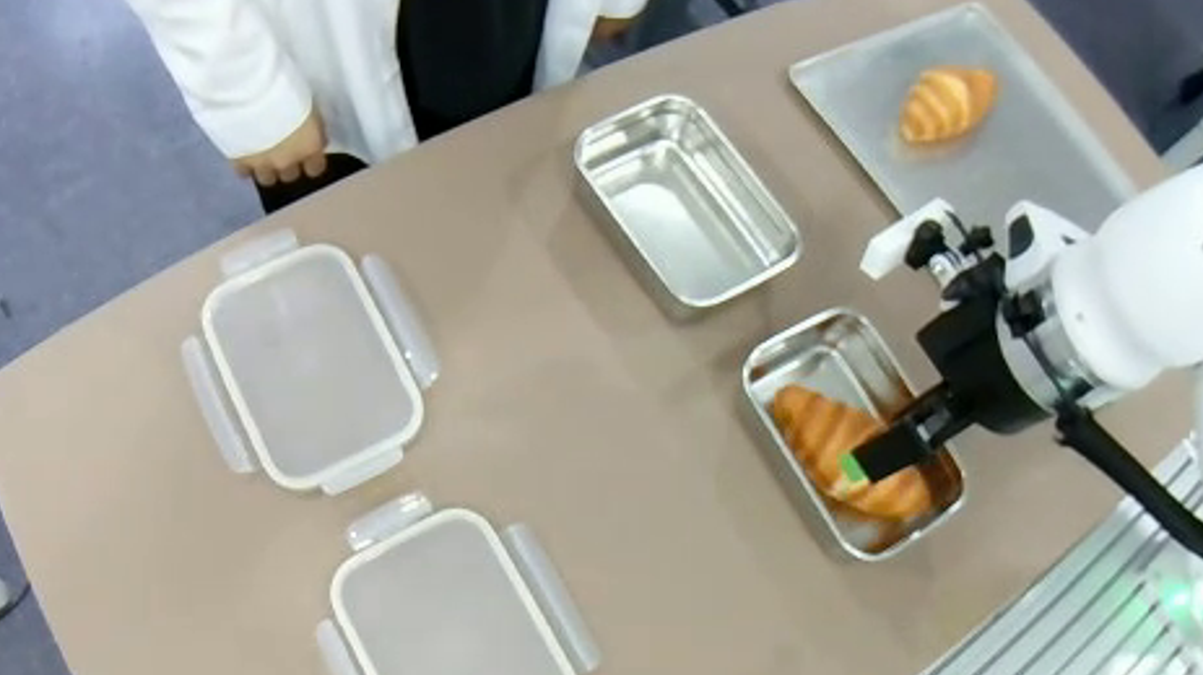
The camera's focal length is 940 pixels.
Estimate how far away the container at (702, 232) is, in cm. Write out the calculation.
Actual span ≈ 18.4 cm
Edge pixels: (623, 112), (743, 291)
Span in the image = sqrt((743 - 623)^2 + (291 - 112)^2) = 216 px
Distance from the camera = focal length * actual span / span in the image = 940 * 18.4 / 216 = 80.1 cm
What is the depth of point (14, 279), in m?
1.590
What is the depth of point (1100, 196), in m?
0.889
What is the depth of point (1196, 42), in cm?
234.3
